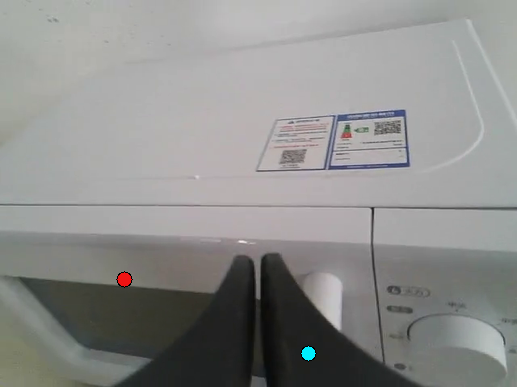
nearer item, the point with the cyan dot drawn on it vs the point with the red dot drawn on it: the point with the cyan dot drawn on it
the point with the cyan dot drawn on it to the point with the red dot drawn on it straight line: 22.2 cm
